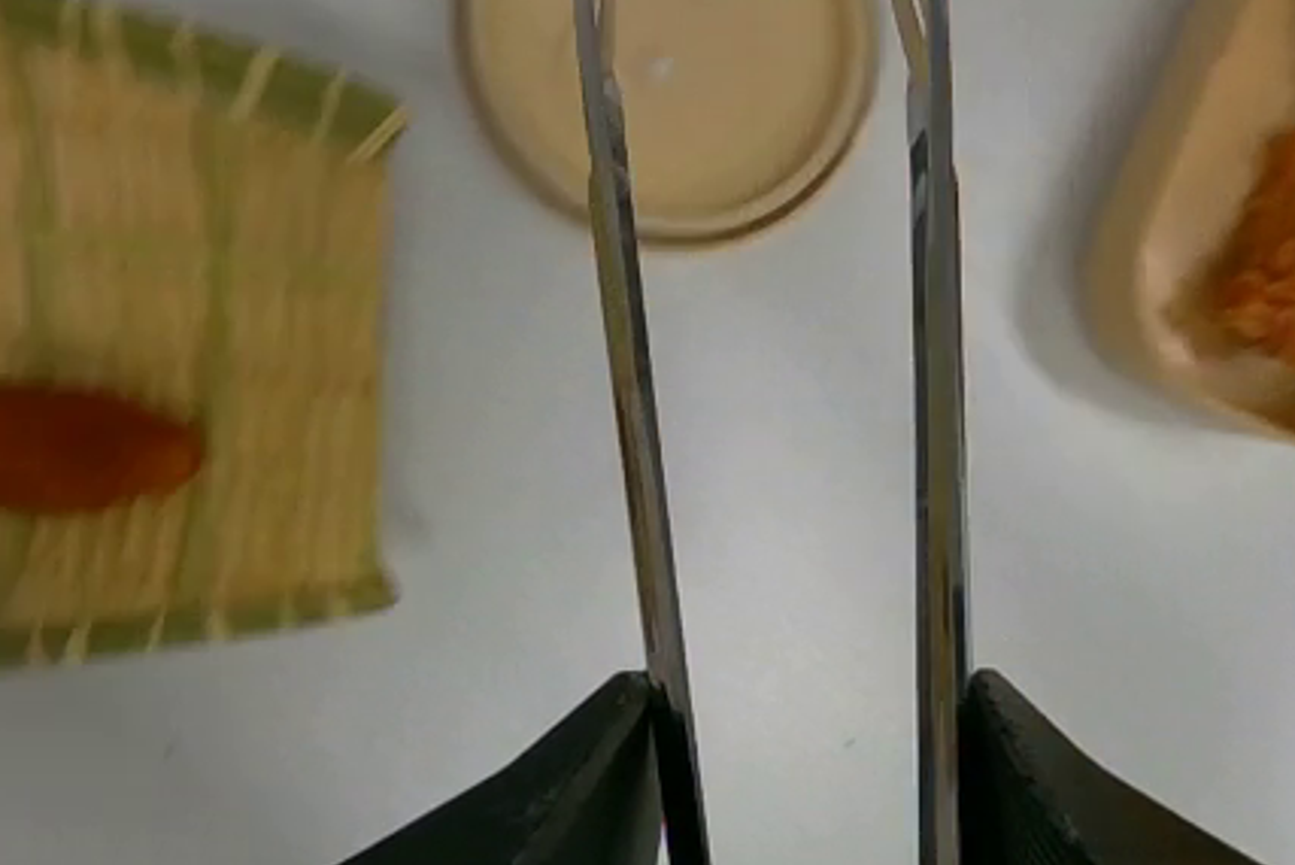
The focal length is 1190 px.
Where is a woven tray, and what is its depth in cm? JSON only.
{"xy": [86, 192], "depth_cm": 28.0}
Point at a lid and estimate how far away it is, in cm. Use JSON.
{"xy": [744, 44], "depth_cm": 31.2}
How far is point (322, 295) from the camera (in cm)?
29.0
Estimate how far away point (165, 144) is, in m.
0.277
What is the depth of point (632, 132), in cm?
31.0
